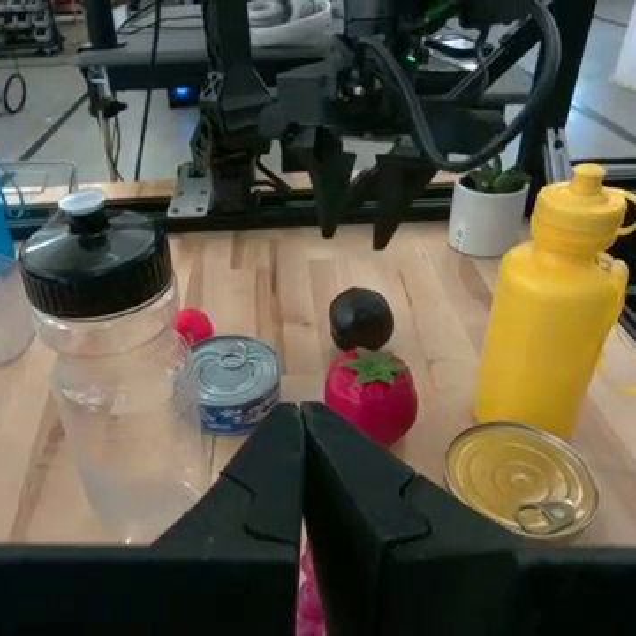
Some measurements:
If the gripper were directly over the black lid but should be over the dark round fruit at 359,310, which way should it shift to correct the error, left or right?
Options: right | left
right
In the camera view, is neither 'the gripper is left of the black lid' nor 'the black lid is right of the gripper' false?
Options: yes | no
no
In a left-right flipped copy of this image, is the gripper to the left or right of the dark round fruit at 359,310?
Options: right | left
right
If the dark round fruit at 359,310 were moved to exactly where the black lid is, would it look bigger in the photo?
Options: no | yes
yes
